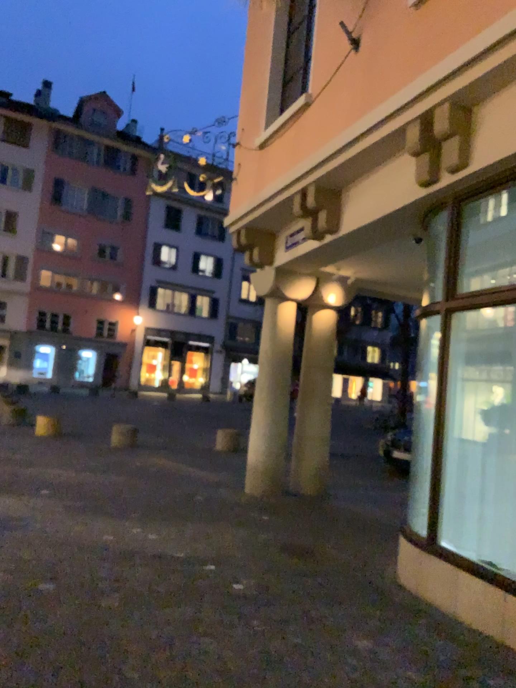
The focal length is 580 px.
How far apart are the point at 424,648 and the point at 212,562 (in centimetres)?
168

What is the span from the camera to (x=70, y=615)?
3158 millimetres

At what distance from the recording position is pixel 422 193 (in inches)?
172

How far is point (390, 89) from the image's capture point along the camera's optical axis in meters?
4.48

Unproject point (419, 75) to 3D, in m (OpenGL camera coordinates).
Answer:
(1.12, 1.81, -4.00)

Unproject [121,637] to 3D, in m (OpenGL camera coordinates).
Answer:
(-0.69, -1.53, -2.94)

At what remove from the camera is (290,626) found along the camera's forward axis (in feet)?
10.6

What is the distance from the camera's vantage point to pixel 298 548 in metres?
4.87

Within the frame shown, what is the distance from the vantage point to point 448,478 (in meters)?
4.06

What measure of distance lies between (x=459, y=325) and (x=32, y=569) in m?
3.32

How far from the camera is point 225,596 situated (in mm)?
3611

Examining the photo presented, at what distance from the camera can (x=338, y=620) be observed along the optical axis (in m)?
3.40

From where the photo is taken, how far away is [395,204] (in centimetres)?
477

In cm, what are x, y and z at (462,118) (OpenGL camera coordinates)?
(139, 148, -391)

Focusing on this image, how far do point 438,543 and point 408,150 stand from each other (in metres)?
2.89

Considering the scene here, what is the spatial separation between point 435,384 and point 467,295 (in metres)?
0.68
